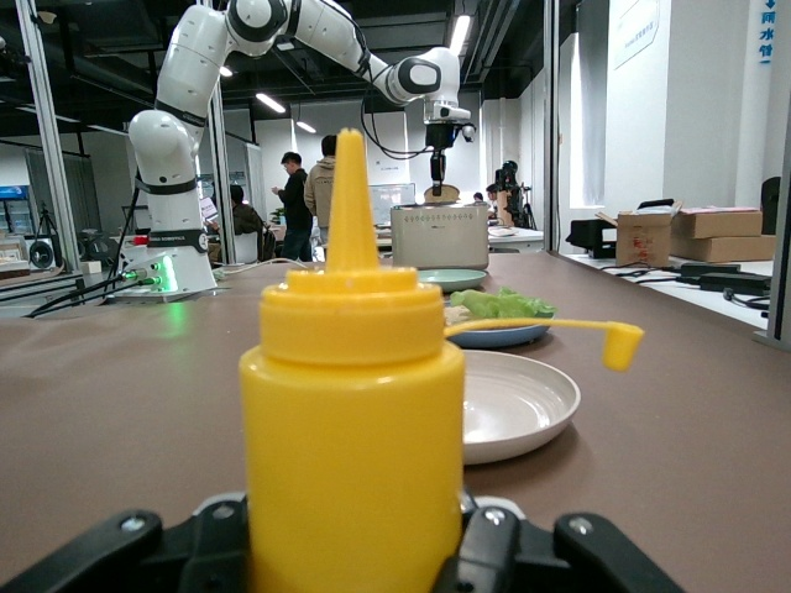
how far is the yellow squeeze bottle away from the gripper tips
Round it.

I'd put it at 9 cm.

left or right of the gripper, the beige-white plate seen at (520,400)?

That's right.

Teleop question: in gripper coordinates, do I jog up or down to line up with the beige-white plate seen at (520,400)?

Move the gripper down.

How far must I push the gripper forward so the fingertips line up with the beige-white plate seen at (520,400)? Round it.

Roughly 22 cm.

